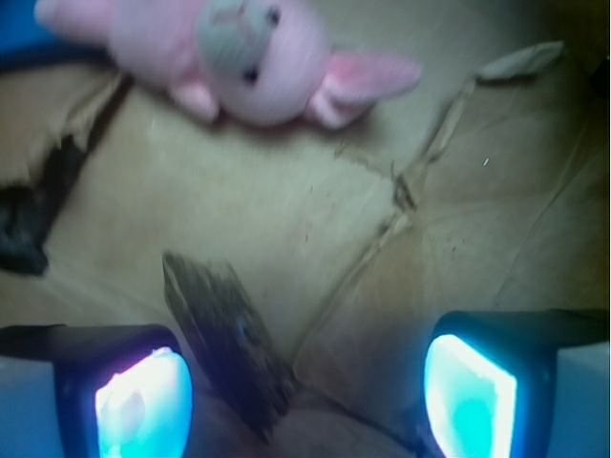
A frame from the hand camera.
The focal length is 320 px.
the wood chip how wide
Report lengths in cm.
About 2.7cm
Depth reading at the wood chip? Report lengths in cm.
About 11.3cm
